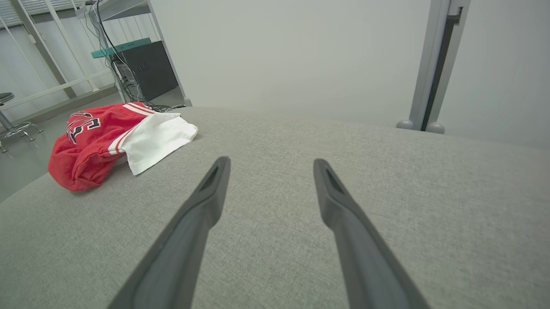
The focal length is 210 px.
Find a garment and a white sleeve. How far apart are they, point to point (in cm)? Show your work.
Garment: at (117, 130), depth ≈ 33.5 cm
White sleeve: at (163, 132), depth ≈ 36.6 cm
Difference across the image ≈ 6.0 cm
Depth difference = 36.6 - 33.5 = 3.1 cm
Straight-line distance = sqrt(difference across the image^2 + depth difference^2) = sqrt(6.0^2 + 3.1^2) = 6.8 cm
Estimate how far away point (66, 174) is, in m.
0.27
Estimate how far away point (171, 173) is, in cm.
29.0
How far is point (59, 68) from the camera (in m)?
2.12
